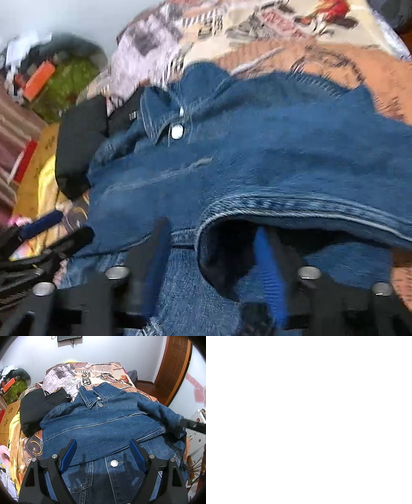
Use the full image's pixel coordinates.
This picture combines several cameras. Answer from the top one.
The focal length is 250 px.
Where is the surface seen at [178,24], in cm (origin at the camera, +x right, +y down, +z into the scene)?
(-8.4, -42.4, 65.9)

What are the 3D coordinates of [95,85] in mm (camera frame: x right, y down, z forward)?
(-562, -412, 1140)

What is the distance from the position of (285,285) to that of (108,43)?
6.277 ft

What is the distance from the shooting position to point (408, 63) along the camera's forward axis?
0.23 meters

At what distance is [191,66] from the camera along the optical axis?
35.2cm

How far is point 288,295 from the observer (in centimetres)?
6.9

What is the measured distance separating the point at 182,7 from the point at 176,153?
1.981ft

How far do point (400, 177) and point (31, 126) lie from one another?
209.7 cm

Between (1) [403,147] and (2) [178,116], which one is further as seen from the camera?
(2) [178,116]

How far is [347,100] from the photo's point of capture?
0.653 feet

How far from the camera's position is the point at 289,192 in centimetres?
11.5

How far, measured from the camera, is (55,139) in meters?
0.91

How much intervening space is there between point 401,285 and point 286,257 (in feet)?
0.37

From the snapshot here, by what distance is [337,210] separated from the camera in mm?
105

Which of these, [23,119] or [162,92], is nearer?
[162,92]

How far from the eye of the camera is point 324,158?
139 millimetres

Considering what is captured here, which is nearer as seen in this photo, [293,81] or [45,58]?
[293,81]

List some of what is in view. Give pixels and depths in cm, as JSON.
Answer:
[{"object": "jacket", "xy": [298, 154], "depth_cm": 13.8}]
